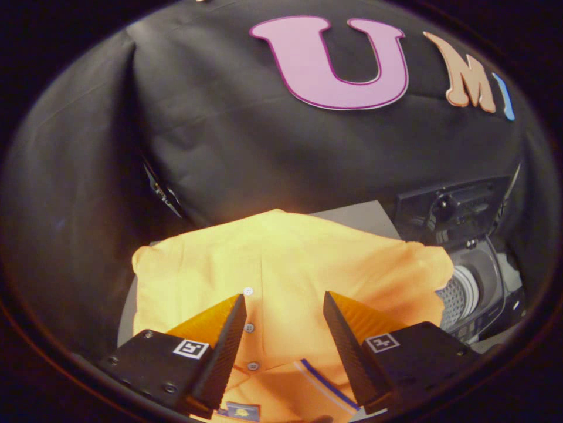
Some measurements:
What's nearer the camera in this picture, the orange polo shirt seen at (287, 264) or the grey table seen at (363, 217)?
the orange polo shirt
